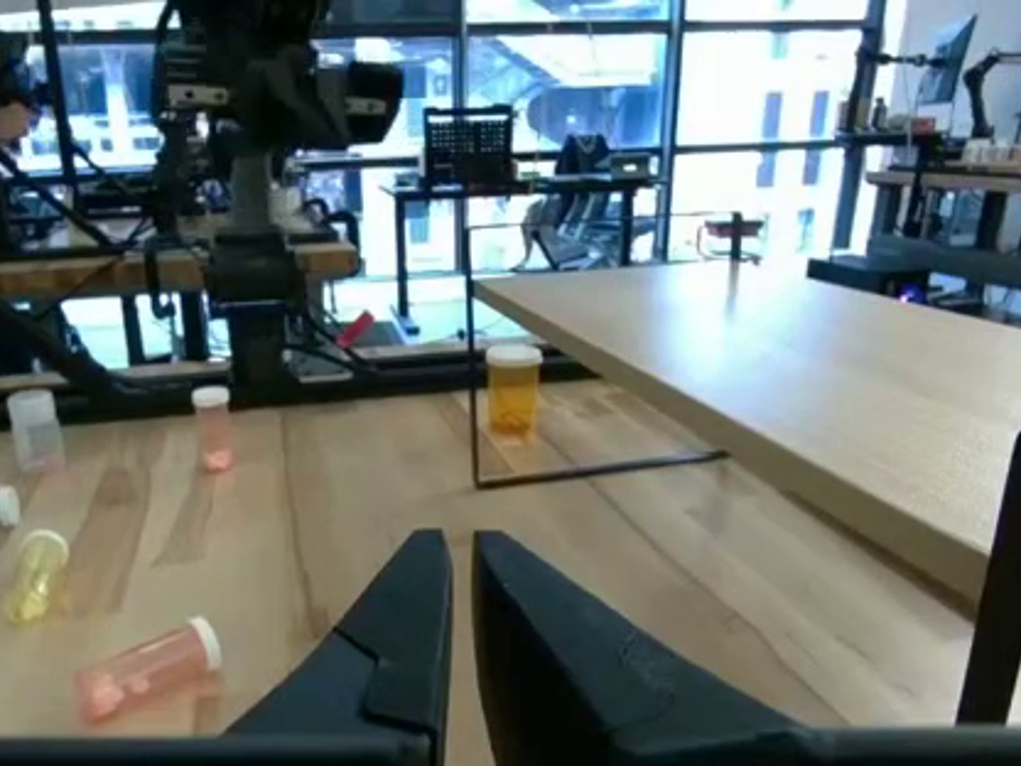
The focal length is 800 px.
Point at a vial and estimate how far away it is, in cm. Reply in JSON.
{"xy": [175, 659], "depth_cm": 36.6}
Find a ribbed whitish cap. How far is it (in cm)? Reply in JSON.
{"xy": [509, 354], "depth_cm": 64.6}
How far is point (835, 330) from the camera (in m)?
0.368
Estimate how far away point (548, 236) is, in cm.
448.7
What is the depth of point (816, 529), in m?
0.484
